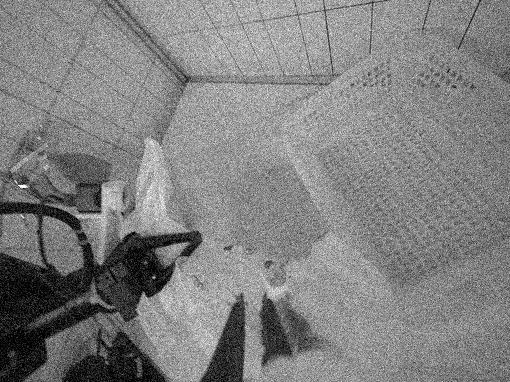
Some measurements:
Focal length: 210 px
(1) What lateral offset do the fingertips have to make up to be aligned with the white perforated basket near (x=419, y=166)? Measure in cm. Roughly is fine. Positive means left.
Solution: -29
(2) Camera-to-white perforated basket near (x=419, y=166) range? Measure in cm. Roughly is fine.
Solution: 38
